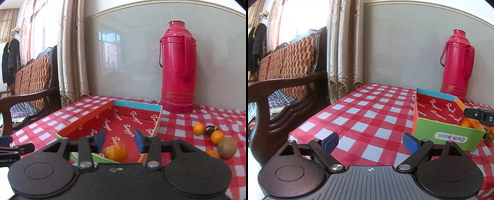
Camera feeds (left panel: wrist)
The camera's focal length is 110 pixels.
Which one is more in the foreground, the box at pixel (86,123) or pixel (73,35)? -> box at pixel (86,123)
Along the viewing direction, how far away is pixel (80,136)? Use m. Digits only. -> 0.264
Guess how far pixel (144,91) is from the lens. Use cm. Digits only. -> 59.3
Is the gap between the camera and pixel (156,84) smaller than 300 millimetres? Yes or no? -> no
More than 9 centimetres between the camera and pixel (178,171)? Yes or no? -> no
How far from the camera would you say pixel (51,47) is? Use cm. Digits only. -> 76.6
